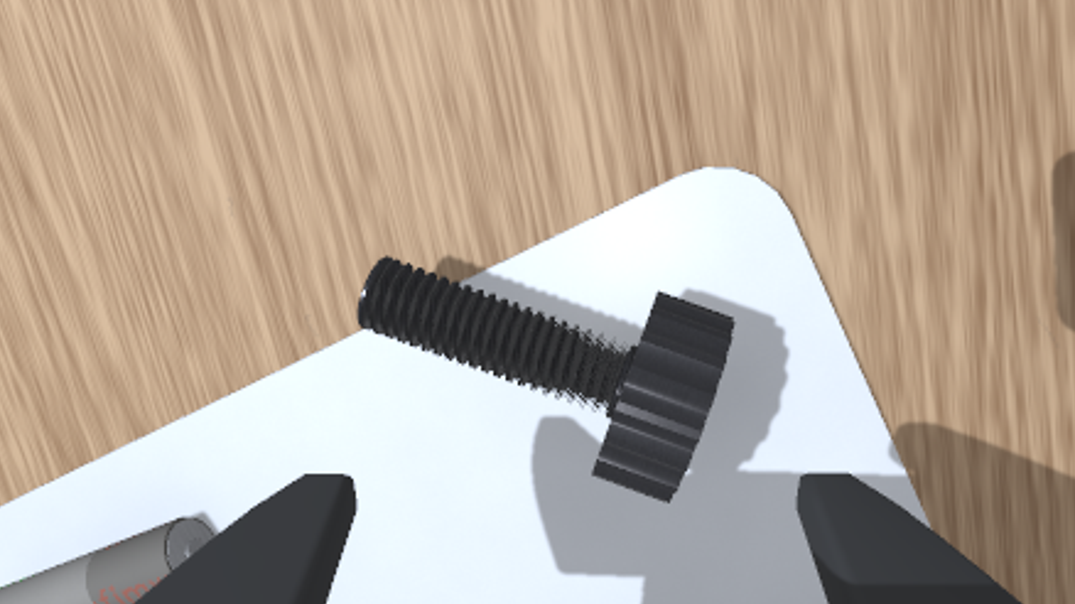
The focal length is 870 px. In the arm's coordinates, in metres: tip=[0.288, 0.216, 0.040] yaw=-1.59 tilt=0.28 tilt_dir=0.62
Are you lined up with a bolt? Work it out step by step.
Bolt: at (573, 364)
Where the gripper would land: (608, 406)
Error right in the image: about -0.006 m
Error up in the image: about 0.010 m
Image right, in the arm's axes = (cos(yaw), sin(yaw)) = (cos(-1.59), sin(-1.59)) = (-0.019, -1.000)
Image up, in the arm's axes = (-sin(yaw), cos(yaw)) = (1.000, -0.019)
Move = error right * image right + error up * image up = -0.006 * (-0.019, -1.000) + 0.010 * (1.000, -0.019) = (0.010, 0.006) m
Target = tip + move = (0.288, 0.216) + (0.010, 0.006) = (0.298, 0.222) m
Length of the move = sqrt(0.010^2 + 0.006^2) = 0.012 m
Lined up (within 0.02 m)? 0.012 < 0.02, so yes
